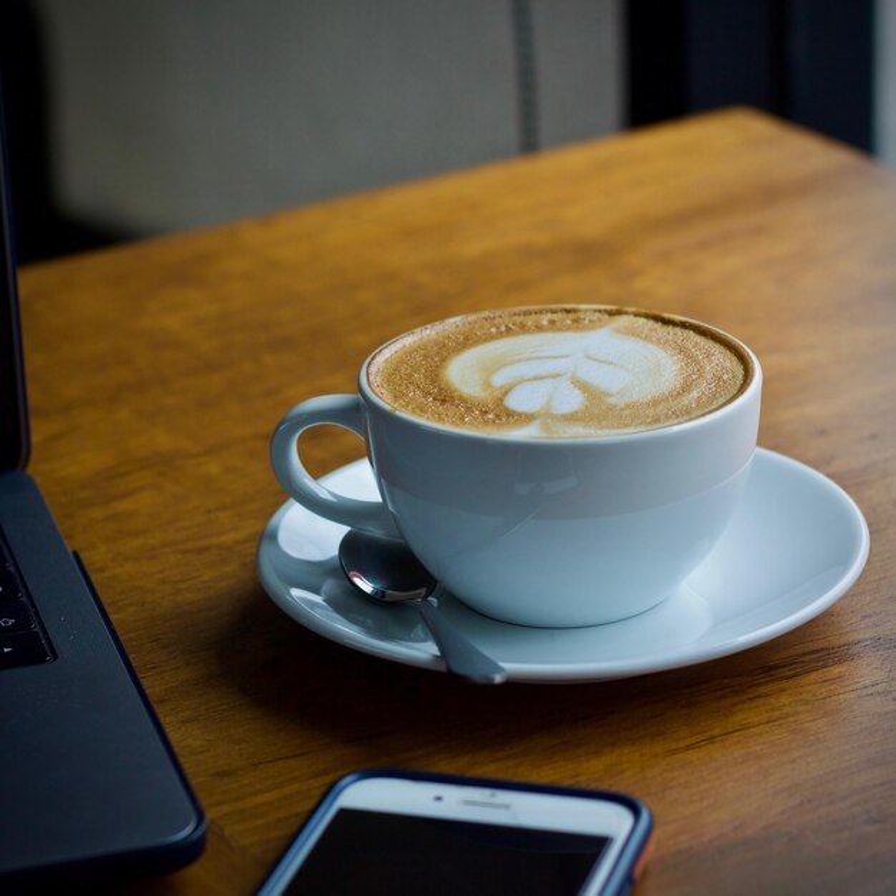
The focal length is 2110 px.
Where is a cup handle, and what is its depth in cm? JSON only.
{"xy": [311, 485], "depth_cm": 55.4}
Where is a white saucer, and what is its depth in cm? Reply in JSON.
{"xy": [687, 629], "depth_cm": 51.6}
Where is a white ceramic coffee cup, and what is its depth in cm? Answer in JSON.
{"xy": [537, 501], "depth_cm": 49.8}
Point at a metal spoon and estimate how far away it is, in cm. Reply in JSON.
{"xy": [415, 586], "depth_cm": 54.2}
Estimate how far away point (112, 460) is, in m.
0.658
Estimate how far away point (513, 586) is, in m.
0.513
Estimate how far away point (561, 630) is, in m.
0.520
